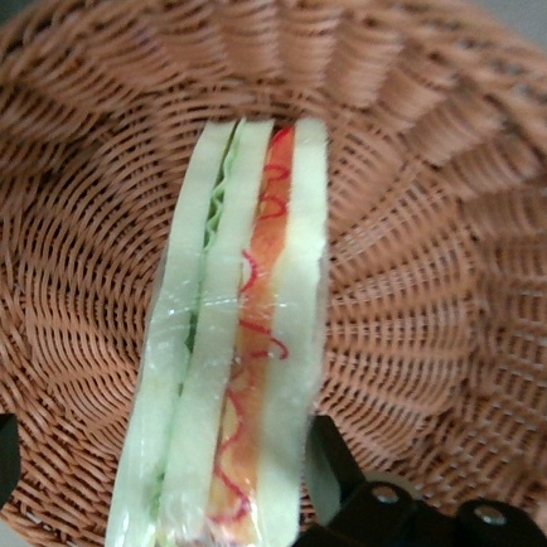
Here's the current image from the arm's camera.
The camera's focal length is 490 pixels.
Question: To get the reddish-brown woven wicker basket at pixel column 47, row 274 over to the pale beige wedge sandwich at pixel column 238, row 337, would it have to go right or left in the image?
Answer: right

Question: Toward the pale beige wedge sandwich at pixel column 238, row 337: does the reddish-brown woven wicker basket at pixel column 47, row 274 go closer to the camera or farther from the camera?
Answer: closer

